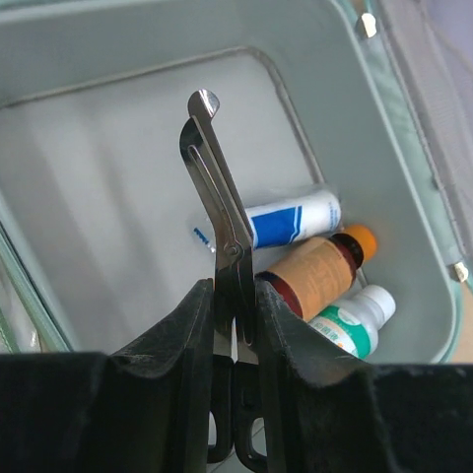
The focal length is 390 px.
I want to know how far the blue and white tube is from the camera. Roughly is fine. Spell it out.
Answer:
ten inches
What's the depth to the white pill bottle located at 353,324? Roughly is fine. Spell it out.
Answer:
ten inches
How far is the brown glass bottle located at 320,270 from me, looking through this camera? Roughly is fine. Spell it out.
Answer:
ten inches
